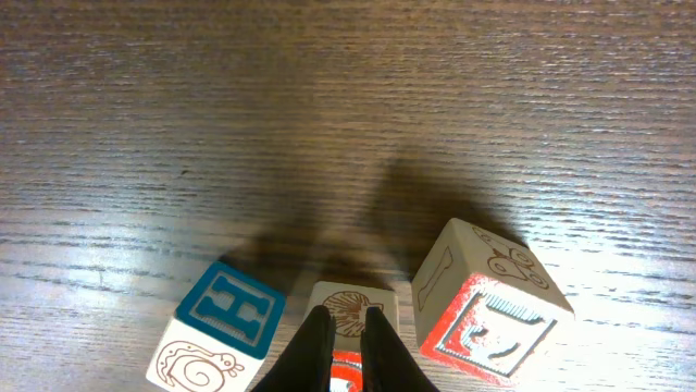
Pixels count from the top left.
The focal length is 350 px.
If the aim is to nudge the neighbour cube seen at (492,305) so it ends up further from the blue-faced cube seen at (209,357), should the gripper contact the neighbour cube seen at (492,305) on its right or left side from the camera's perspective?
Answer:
left
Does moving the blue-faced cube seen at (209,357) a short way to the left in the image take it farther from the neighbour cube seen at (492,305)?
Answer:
yes
